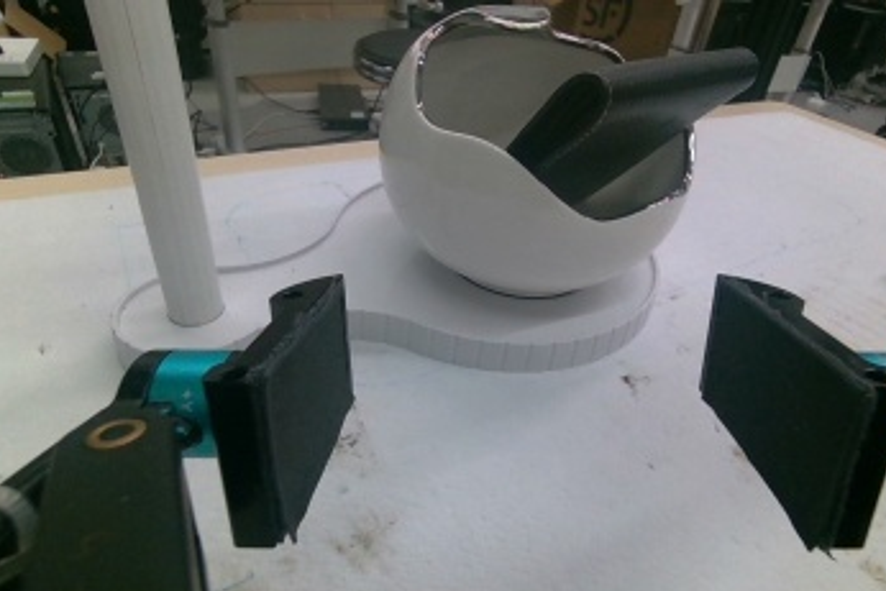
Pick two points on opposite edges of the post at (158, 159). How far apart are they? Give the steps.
True size ~ 1.9 cm
Edges: (131, 166), (193, 151)
Size in the image = sqrt((193 - 131)**2 + (166 - 151)**2) = 64 px
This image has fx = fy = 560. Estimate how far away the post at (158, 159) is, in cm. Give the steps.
Distance = focal length * true size / size in the image = 560 * 1.9 / 64 = 16.6 cm
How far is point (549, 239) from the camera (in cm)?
20.2
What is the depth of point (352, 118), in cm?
209.3
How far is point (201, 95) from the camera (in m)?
2.11
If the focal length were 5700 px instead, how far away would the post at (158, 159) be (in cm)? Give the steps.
Distance = focal length * true size / size in the image = 5700 * 1.9 / 64 = 169.2 cm
